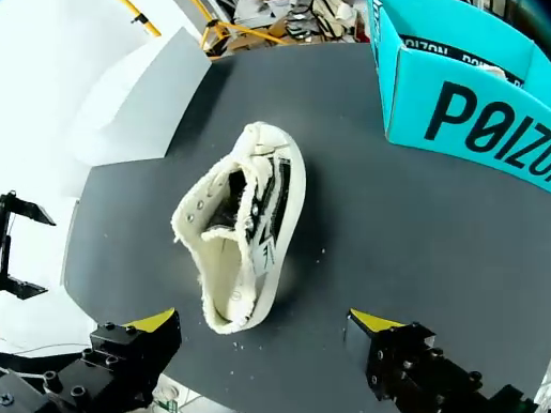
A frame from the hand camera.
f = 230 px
Question: What would you say the width of the shoe is? Report lengths in cm. Just the number.
Answer: 13.1

Question: Ranking the shoe and the white box by distance from the camera, which comes out farther?
Answer: white box

Question: Give the 3D distance separating the white box at (139, 94) and the shoe at (241, 227). Report lengths in cm. Just the number.
Answer: 33.2

